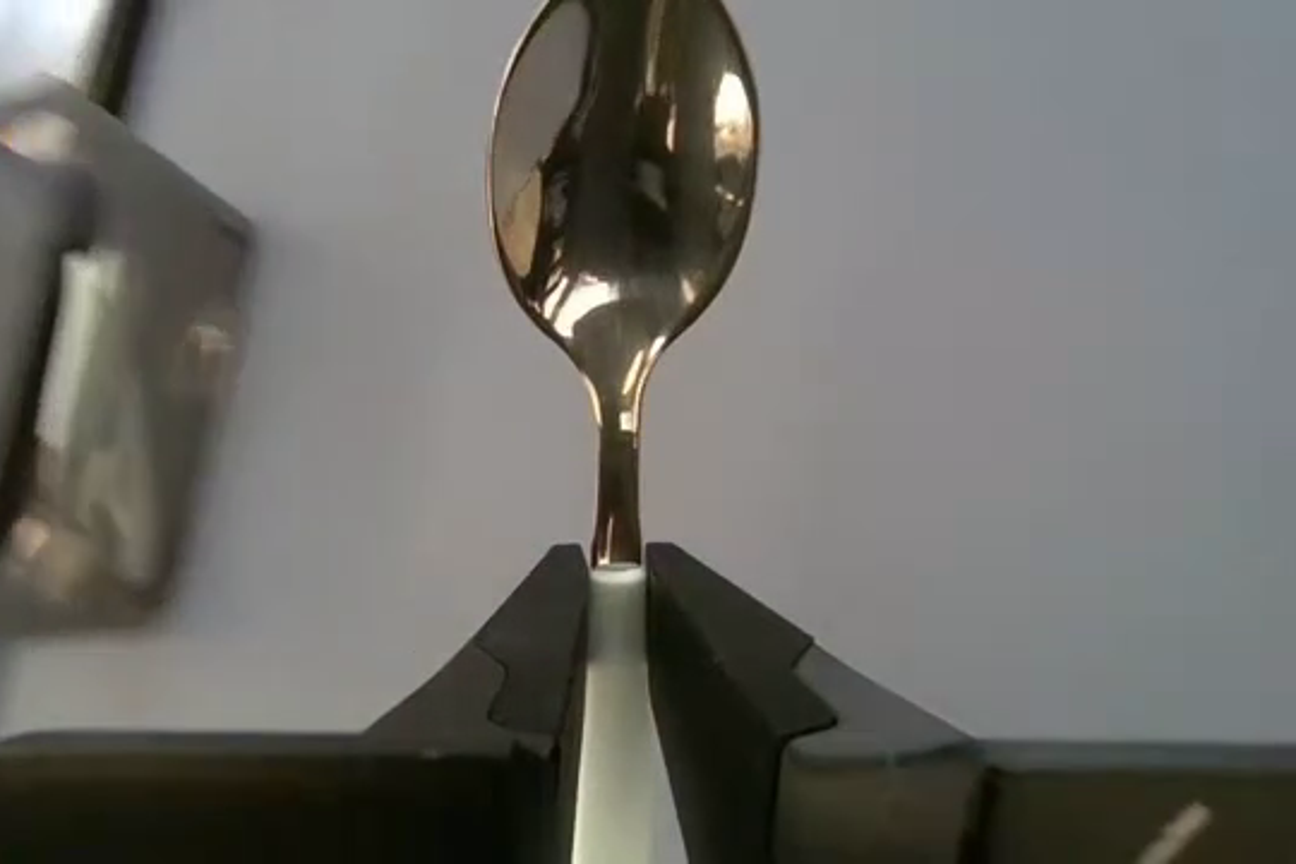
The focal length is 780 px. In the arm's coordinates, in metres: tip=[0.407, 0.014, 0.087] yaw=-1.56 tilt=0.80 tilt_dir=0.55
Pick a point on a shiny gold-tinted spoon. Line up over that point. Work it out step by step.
Shiny gold-tinted spoon: pixel (620, 166)
Going straight down, the gripper lands at: (755, 621)
Gap right in the picture ≈ 0.014 m (as if seen from straight overhead; perspective puts the point's pixel left of the landing spot)
Gap up in the picture ≈ 0.049 m
Picture right, in the arm's axes = (cos(yaw), sin(yaw)) = (cos(-1.56), sin(-1.56)) = (0.011, -1.000)
Picture up, in the arm's axes = (-sin(yaw), cos(yaw)) = (1.000, 0.011)
Move = gap right × picture right + gap up × picture up = 0.014 × (0.011, -1.000) + 0.049 × (1.000, 0.011) = (0.049, -0.013) m
Target = tip + move = (0.407, 0.014) + (0.049, -0.013) = (0.456, 0.001) m
Distance to move = √(0.049² + (-0.013)²) = 0.051 m
Lined up before moving (within 0.02 m)? 0.051 ≥ 0.02, so no
